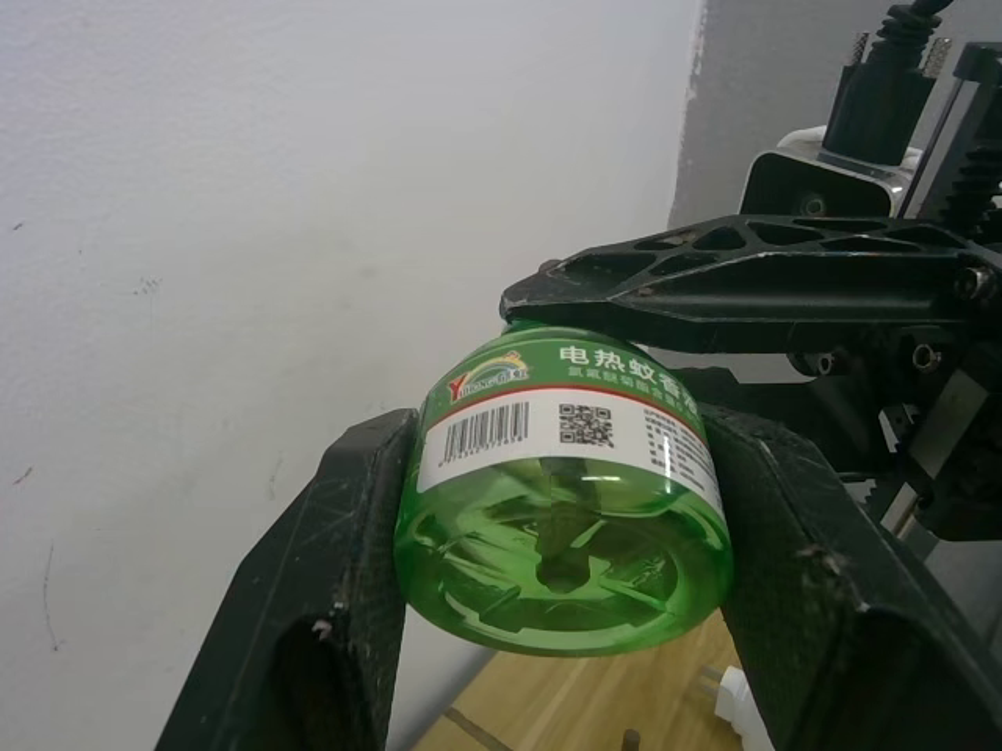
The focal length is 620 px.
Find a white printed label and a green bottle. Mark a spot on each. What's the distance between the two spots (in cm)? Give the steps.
White printed label: pixel (580, 423), depth ~ 7.0 cm
Green bottle: pixel (561, 528), depth ~ 7.1 cm
Gap in the image plane ~ 1.2 cm
Depth gap = 7.1 - 7.0 = 0.1 cm
Distance = sqrt(gap in the image plane**2 + depth gap**2) = sqrt(1.2**2 + 0.1**2) = 1.2 cm
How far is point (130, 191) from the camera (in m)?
0.179
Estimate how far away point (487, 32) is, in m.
0.288
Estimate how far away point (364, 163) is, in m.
0.249
